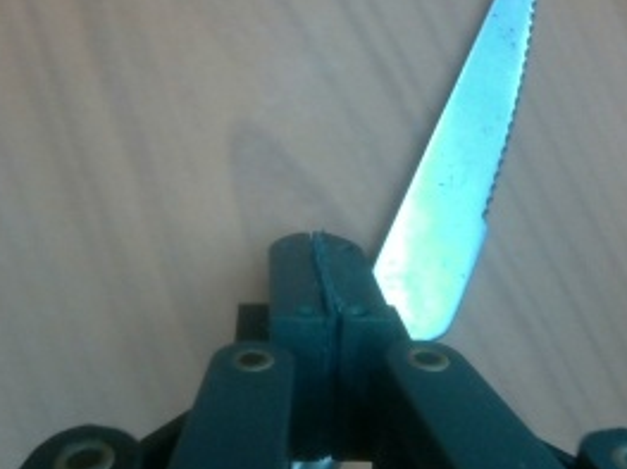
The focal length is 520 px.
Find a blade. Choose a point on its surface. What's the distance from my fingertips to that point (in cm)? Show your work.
Where the fingertips would meet: pixel (304, 277), depth ≈ 11.2 cm
Blade: pixel (430, 248), depth ≈ 11.5 cm
Ahead = object depth − fingertip depth = 11.5 − 11.2 = 0.3 cm
Right of the fingertips ≈ 2.8 cm
Down from the fingertips ≈ -0.6 cm
Total distance = √(ahead² + right² + down²) = √(0.3² + 2.8² + (-0.6)²) = 2.9 cm
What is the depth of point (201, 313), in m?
0.112
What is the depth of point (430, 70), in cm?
11.9
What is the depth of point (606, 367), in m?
0.116
